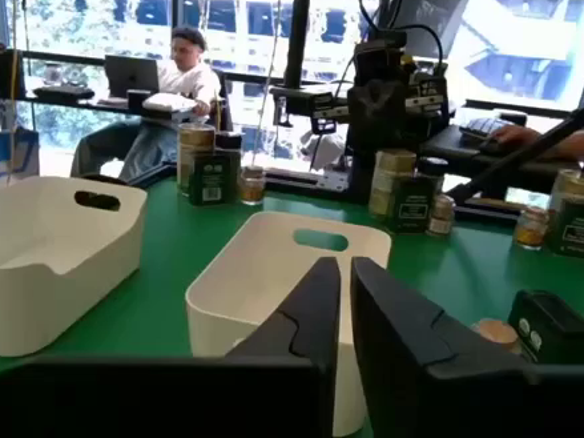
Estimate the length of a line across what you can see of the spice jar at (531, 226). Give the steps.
Actual size ≈ 6.2 cm
Opposite edges: (526, 248), (536, 208)
Size in the image = sqrt((536 - 526)^2 + (248 - 208)^2) = 41 px
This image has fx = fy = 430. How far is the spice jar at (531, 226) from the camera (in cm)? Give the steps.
Distance from the camera = focal length * actual size / size in the image = 430 * 6.2 / 41 = 65.0 cm
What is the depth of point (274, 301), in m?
0.44
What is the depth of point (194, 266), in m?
0.49
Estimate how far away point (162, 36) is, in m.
2.98
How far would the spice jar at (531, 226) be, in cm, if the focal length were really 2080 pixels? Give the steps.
Distance from the camera = focal length * actual size / size in the image = 2080 * 6.2 / 41 = 314.5 cm
